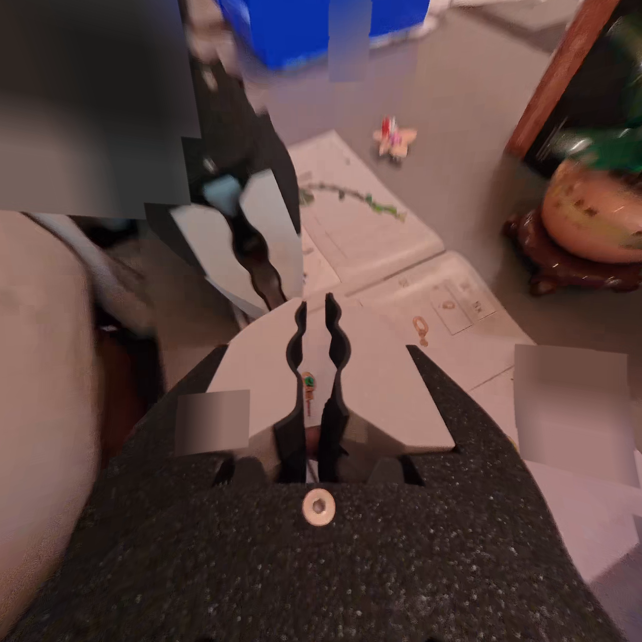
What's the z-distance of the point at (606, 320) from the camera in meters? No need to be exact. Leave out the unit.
0.19
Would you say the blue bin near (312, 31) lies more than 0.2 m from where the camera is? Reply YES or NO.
YES
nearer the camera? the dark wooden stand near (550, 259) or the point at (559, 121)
dark wooden stand near (550, 259)
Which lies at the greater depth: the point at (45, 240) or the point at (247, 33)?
point at (247, 33)
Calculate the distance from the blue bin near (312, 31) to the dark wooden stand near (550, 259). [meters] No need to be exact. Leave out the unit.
0.43
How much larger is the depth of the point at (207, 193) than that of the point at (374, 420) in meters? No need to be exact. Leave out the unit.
0.11
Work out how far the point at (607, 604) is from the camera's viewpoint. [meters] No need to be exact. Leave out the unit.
0.13
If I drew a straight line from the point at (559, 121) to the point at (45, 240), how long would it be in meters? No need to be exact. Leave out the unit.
0.40
